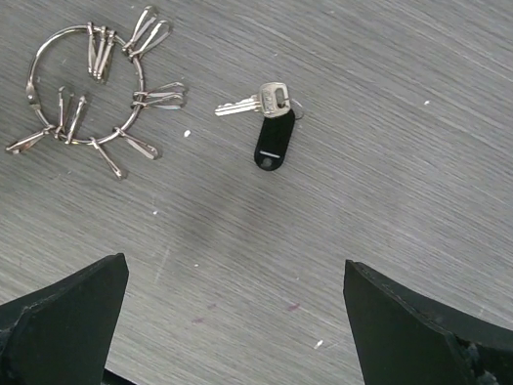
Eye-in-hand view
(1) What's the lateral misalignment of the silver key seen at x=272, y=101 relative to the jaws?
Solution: From here, 2.5cm to the right.
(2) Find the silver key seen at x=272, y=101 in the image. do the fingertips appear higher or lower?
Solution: The fingertips are lower in the image.
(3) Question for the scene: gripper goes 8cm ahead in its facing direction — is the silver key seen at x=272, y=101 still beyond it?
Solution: Yep
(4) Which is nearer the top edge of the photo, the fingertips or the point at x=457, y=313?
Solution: The fingertips are nearer the top of the photo than the point at x=457, y=313.
